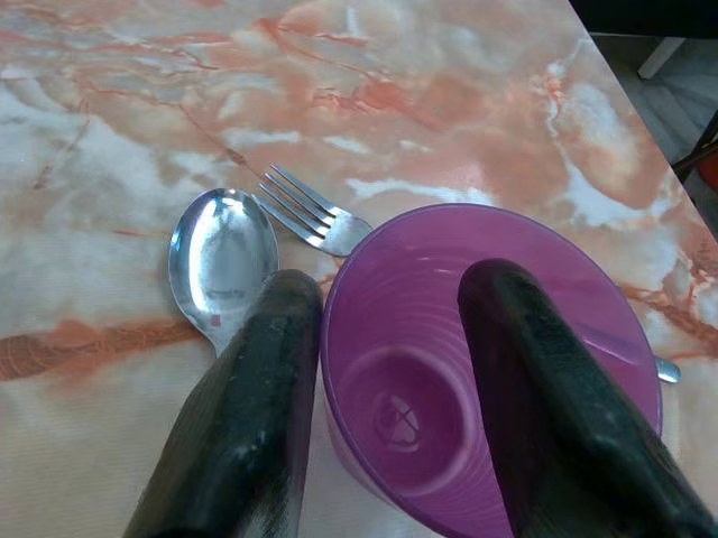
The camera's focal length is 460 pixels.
How much distance separates the camera from the spoon at pixel (221, 263)?
[A] 8 centimetres
[B] 17 centimetres
B

How much distance separates the camera from the spot at (53, 270)?
[A] 17 centimetres
[B] 10 centimetres
A

How much distance separates the camera from the spot at (528, 369)?
[A] 7 centimetres
[B] 13 centimetres
A

How much distance separates the camera from the spot at (166, 297)?
[A] 18 centimetres
[B] 64 centimetres
[C] 34 centimetres
A

